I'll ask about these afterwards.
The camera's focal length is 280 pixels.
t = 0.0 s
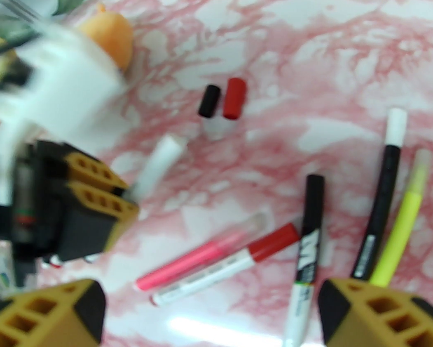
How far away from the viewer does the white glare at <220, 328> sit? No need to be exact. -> Roughly 207 millimetres
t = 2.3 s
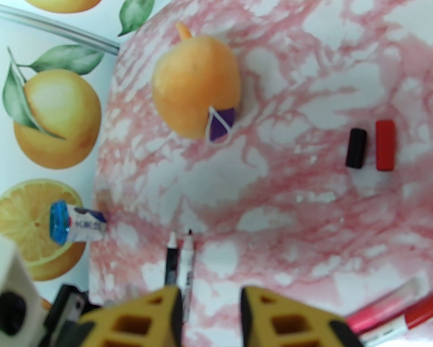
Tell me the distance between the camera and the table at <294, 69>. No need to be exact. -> Roughly 260 millimetres
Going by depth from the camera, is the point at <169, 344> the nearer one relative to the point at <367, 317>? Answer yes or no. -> Yes
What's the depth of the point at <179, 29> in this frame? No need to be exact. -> Roughly 315 millimetres
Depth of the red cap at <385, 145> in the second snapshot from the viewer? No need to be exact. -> Roughly 174 millimetres
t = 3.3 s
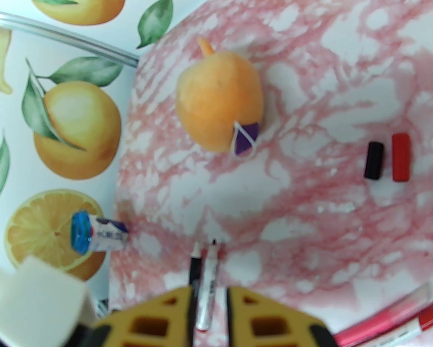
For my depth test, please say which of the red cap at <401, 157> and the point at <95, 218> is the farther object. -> The point at <95, 218>
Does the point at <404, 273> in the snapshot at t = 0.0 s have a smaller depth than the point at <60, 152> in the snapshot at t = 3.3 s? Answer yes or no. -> Yes
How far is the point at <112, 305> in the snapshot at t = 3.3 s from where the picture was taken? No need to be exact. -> Roughly 578 millimetres
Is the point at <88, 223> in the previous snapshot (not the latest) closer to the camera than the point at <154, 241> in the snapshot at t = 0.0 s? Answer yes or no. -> No
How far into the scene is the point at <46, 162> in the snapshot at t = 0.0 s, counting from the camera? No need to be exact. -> Roughly 147 millimetres
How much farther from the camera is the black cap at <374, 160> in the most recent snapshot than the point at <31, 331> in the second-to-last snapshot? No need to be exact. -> 124 millimetres
